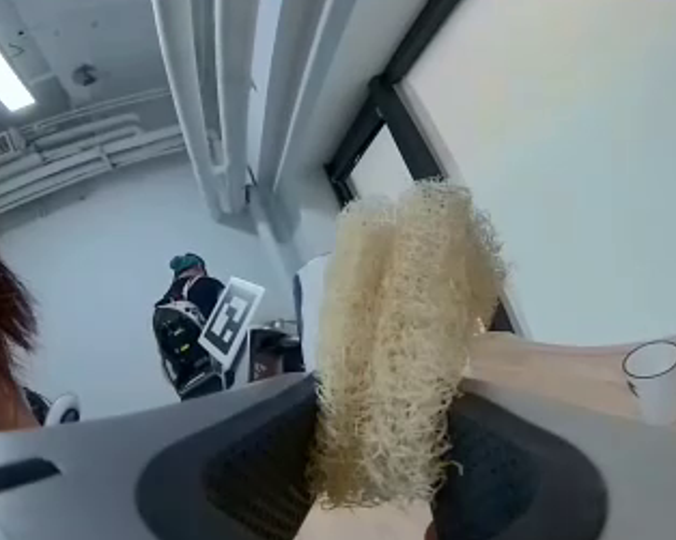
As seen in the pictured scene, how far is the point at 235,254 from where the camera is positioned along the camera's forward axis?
274.9 centimetres

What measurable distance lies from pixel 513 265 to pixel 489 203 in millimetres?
246

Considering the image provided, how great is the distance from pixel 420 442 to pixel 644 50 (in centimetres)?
87.7

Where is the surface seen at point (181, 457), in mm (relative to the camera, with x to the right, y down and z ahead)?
(-32, 39, 62)

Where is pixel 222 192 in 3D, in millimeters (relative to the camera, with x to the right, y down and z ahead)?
(-900, -578, 2423)

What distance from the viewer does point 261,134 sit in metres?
1.617

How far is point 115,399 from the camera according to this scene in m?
2.338

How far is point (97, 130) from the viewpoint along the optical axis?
7.256 feet

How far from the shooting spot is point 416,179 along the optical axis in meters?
1.256

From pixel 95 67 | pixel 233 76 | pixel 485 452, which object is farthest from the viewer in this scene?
pixel 95 67

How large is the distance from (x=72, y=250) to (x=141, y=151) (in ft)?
3.316

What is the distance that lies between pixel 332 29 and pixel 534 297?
3.827 feet

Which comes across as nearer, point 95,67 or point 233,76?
point 233,76

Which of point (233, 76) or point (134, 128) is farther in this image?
point (134, 128)

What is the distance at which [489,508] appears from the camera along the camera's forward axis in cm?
7.4

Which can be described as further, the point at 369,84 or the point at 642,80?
the point at 369,84

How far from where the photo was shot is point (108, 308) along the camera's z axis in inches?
94.95

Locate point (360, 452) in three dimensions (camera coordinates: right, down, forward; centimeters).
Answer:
(0.6, 5.5, 9.4)

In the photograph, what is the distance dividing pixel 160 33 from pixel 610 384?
1410 millimetres

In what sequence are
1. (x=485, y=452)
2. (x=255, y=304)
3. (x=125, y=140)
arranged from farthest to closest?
(x=125, y=140) > (x=255, y=304) > (x=485, y=452)

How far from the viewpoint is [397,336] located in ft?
0.300

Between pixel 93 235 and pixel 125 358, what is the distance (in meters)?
1.031

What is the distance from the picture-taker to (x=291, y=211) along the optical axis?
87.08 inches
